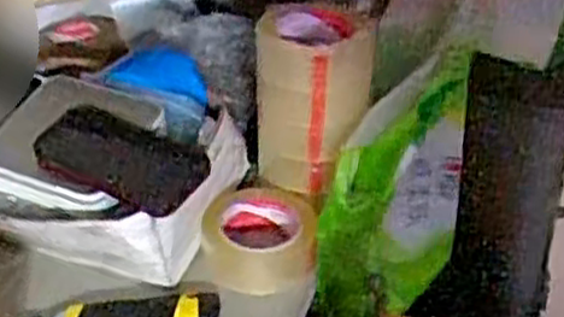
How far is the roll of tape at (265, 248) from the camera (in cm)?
85.1
